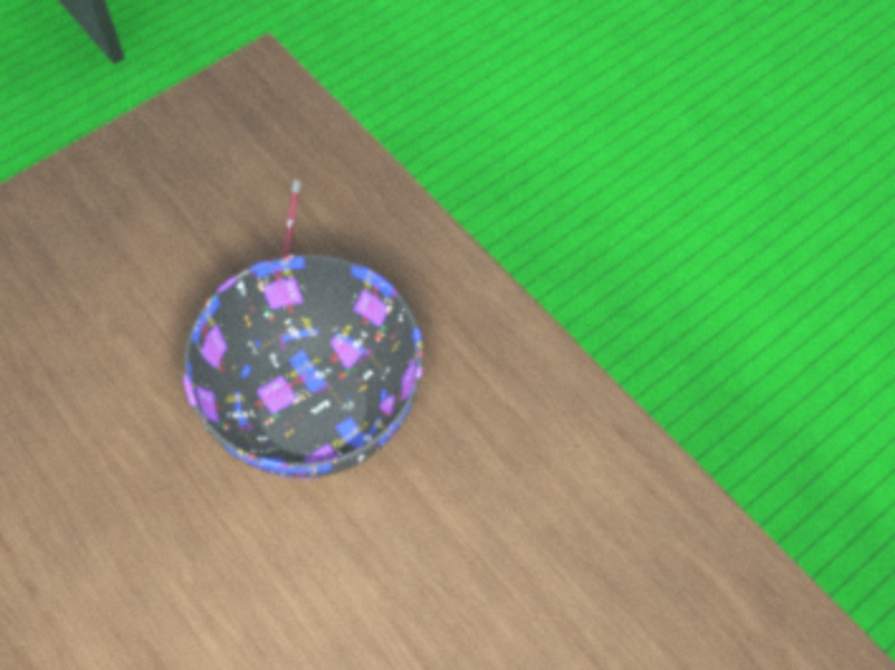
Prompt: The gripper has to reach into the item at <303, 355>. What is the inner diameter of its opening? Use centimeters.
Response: about 20 cm

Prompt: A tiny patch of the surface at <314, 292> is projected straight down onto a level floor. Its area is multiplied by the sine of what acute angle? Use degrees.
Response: about 21°

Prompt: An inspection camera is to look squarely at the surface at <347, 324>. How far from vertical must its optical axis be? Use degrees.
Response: about 56°

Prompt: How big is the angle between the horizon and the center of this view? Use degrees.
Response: about 62°

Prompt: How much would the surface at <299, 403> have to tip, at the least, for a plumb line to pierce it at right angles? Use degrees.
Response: about 0°

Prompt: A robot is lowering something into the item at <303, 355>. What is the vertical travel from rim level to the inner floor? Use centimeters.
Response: about 10 cm

